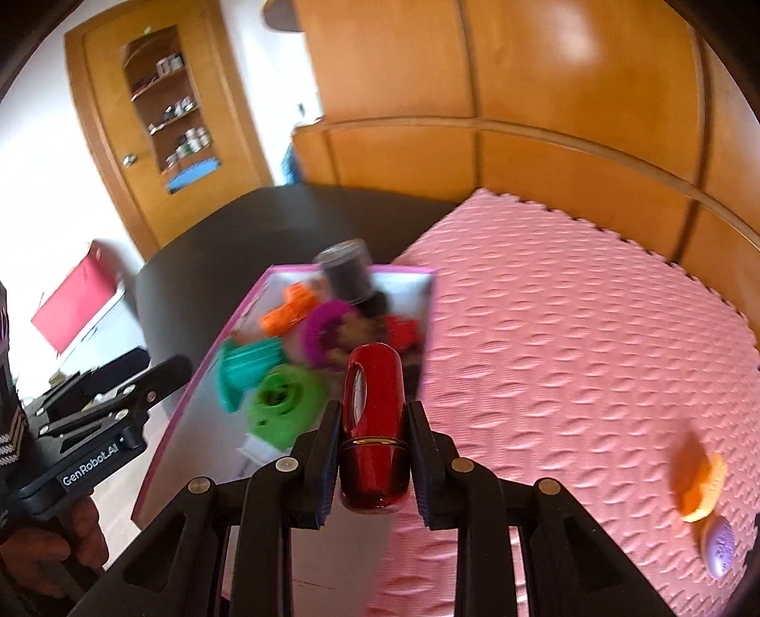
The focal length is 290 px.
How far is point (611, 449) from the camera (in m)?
0.152
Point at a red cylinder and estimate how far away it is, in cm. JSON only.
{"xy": [373, 457], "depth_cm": 9.5}
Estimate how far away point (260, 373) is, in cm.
21.8
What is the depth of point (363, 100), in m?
0.460
